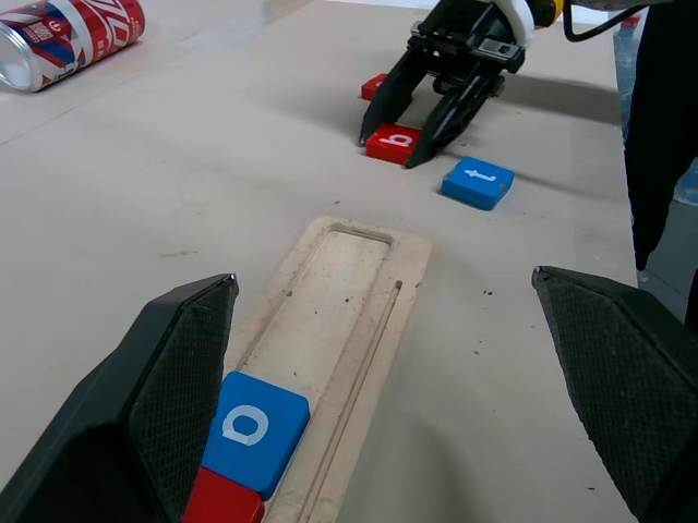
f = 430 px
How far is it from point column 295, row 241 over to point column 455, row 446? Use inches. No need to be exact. 5 inches.
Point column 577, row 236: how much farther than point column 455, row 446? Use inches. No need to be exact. 3 inches.
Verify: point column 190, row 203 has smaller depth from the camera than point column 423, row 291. No.
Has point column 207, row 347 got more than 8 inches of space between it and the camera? No.
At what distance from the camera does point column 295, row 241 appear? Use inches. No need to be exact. 8 inches.
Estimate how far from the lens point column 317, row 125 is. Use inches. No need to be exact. 12 inches.
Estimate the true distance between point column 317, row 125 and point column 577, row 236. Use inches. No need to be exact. 7 inches.
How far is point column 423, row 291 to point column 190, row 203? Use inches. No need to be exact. 5 inches.
